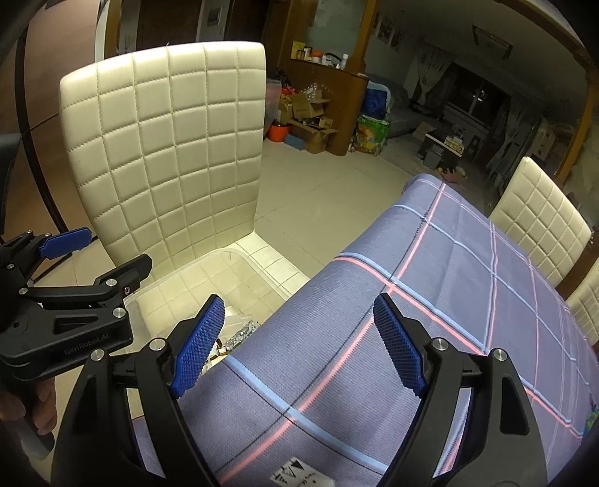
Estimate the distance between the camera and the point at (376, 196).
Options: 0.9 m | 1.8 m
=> 1.8 m
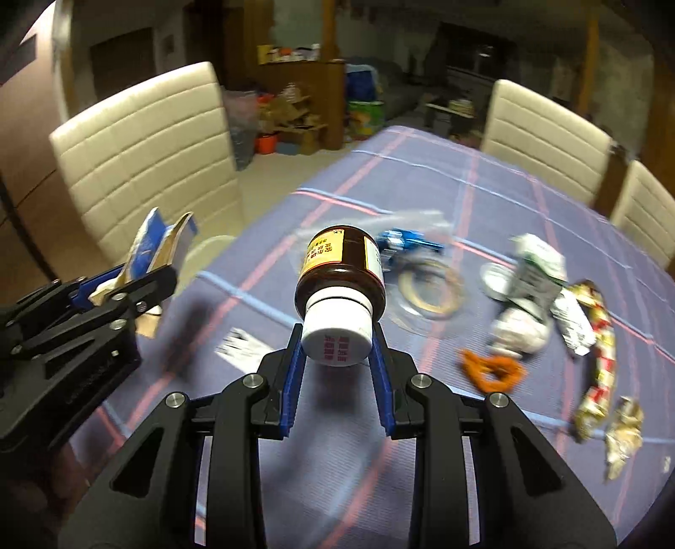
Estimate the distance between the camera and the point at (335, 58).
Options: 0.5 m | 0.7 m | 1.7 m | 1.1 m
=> 1.7 m
